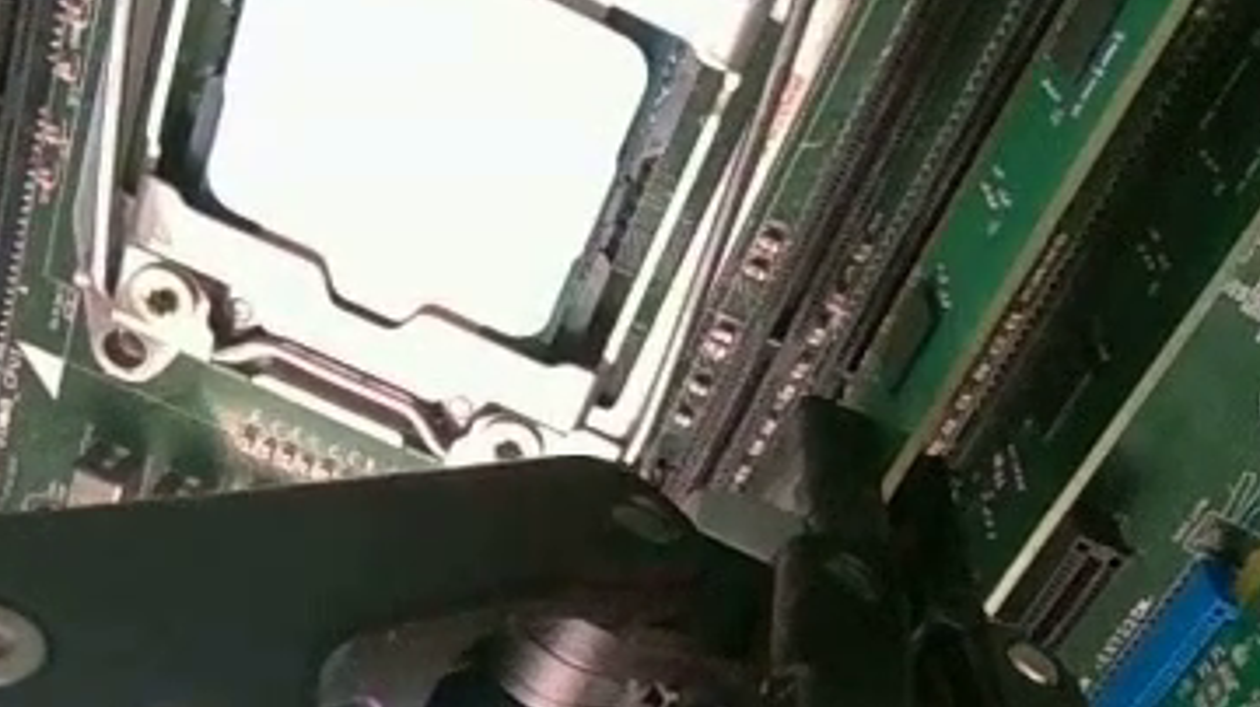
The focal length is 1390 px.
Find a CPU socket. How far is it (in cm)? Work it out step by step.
Location: (477, 26)
Edges: (109, 48), (786, 131)
Size in the image = √((786 - 109)² + (131 - 48)²) = 682 px
True size ≈ 7.8 cm
Distance from the camera = focal length × true size / size in the image = 1390 × 7.8 / 682 = 15.9 cm
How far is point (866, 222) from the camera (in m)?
0.163
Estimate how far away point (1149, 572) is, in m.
0.187
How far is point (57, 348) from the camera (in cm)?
18.2
